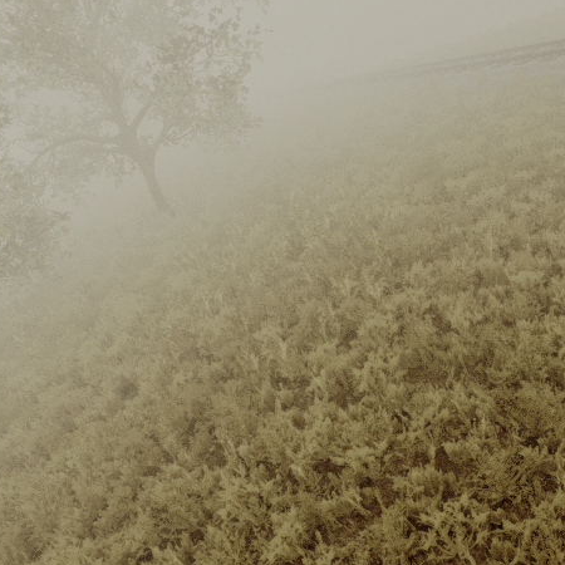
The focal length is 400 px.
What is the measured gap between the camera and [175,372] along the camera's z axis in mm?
6833

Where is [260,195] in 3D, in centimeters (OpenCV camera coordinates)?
(-67, -296, 1381)

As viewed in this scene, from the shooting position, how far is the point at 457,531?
315cm

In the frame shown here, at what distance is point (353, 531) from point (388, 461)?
31.2 inches

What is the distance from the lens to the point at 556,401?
3.69 metres

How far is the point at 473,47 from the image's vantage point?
81.3ft

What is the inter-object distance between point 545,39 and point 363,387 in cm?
2080

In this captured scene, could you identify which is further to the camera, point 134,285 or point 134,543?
point 134,285

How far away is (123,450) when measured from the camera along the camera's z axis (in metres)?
5.53

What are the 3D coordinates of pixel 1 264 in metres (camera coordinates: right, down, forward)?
(-7.80, -0.51, 12.24)

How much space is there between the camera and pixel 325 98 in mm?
29254

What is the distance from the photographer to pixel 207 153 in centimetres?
2703

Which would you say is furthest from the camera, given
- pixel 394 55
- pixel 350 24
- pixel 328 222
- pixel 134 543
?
pixel 350 24

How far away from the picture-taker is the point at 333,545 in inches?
149

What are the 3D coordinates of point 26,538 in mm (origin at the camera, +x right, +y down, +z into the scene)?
(-3268, 3313, 5560)

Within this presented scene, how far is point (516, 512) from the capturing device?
3.32m

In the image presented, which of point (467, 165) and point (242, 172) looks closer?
point (467, 165)

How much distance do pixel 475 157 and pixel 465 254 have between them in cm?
399

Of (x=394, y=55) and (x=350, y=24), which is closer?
(x=394, y=55)

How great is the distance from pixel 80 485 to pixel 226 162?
57.0 feet

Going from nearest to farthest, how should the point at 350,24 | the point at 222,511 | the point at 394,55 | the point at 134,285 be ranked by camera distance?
1. the point at 222,511
2. the point at 134,285
3. the point at 394,55
4. the point at 350,24

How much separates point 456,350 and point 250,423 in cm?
276

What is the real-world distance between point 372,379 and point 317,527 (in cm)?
167
